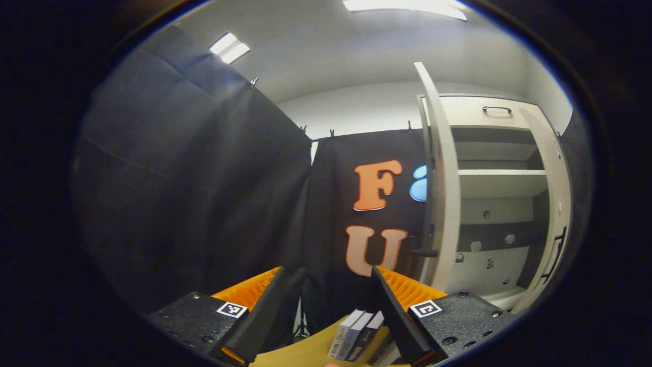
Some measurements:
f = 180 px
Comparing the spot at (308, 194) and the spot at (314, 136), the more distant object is the spot at (314, 136).
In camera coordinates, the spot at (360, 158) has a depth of 102 cm.
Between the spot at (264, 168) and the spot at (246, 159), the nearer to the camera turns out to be the spot at (246, 159).
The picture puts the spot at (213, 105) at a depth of 46 cm.
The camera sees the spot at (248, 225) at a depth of 55 cm.
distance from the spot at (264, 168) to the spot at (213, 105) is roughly 37 cm
